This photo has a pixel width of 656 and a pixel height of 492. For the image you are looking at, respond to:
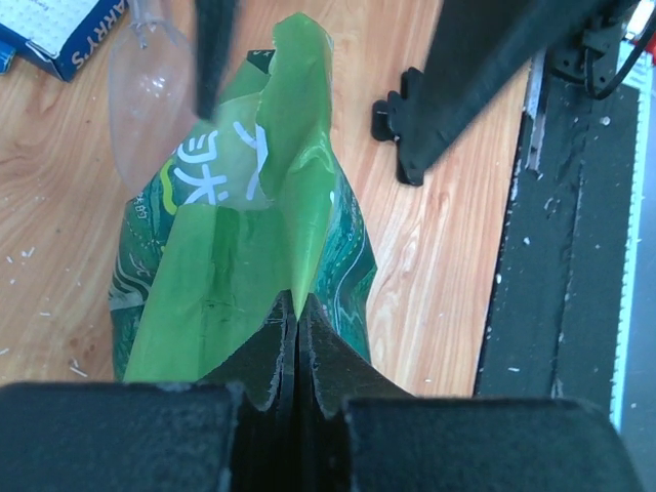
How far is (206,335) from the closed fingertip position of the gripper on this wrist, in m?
0.035

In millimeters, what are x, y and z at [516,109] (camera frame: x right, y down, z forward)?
(168, -123, 407)

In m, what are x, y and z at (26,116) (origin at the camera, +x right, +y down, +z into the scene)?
(-0.205, -0.088, 0.286)

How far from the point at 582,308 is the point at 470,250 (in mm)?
108

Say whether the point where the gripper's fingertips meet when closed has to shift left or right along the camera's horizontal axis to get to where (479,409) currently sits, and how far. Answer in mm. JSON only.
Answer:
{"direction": "right", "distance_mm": 22}

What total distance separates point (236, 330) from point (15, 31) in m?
0.256

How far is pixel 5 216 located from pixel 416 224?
28.9cm

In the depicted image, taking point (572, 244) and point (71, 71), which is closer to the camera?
point (71, 71)

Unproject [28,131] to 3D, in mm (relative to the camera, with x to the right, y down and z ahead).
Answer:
(-202, -77, 285)

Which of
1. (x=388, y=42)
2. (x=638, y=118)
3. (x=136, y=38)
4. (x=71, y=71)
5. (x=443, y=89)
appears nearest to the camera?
(x=443, y=89)

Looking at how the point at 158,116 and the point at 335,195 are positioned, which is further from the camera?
the point at 158,116

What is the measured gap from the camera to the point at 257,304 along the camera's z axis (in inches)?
5.90

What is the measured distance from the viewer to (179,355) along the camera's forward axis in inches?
5.90

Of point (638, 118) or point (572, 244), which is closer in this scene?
point (572, 244)

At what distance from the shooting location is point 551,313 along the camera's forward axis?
0.369 meters

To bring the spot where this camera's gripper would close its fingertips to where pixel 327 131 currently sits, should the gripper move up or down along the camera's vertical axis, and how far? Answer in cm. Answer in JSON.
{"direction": "up", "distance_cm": 5.5}

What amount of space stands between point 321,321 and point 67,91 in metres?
0.286

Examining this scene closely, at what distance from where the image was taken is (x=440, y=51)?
13.3cm

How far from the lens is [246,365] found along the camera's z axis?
0.280 ft

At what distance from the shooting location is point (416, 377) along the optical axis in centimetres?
32.9

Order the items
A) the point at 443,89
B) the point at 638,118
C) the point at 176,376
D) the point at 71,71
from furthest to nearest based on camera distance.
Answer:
the point at 638,118, the point at 71,71, the point at 176,376, the point at 443,89

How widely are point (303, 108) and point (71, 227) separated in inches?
8.43

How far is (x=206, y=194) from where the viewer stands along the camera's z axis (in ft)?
0.555

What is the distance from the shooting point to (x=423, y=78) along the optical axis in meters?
0.139

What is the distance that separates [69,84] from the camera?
299 mm

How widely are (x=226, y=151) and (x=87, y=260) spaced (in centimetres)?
16.8

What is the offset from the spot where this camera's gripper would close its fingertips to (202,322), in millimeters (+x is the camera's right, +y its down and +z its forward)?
(-34, 8, 5)
